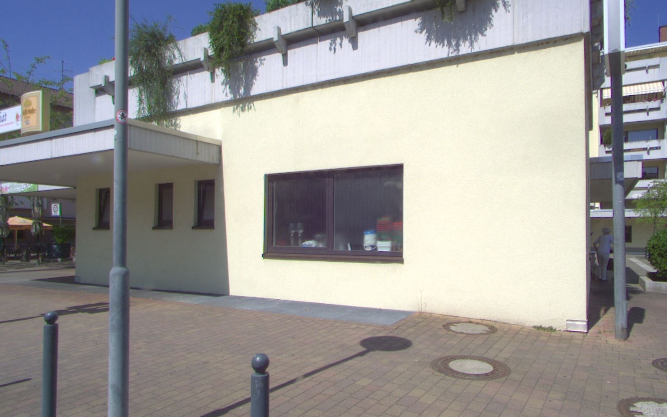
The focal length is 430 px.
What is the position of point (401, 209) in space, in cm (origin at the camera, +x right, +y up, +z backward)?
(114, -1, -712)

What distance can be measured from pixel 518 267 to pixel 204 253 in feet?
20.9

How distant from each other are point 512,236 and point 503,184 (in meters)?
0.75

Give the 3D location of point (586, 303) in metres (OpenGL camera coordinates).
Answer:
(3.37, -1.22, -5.52)

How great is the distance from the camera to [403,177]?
7114 millimetres

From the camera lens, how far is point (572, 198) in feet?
18.7

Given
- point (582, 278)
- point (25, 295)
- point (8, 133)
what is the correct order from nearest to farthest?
point (582, 278)
point (25, 295)
point (8, 133)

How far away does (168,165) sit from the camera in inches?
391

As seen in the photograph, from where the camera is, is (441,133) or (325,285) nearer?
(441,133)

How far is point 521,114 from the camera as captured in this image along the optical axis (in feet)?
20.0

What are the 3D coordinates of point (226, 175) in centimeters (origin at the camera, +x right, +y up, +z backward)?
(-219, 66, -917)

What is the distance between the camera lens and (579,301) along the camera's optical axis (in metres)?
5.57

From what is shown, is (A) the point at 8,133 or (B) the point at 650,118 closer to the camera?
(A) the point at 8,133

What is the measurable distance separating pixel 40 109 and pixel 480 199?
28.2 feet

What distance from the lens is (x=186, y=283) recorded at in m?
9.65

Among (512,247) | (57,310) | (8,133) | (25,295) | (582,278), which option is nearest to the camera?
(582,278)

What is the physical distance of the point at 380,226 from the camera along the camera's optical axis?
24.2 feet

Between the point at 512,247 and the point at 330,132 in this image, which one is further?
the point at 330,132

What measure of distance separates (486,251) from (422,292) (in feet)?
3.88

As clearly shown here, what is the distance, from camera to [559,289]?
5.71 m

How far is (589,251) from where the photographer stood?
549 cm

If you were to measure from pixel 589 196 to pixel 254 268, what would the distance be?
5985mm

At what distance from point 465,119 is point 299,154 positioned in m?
3.13
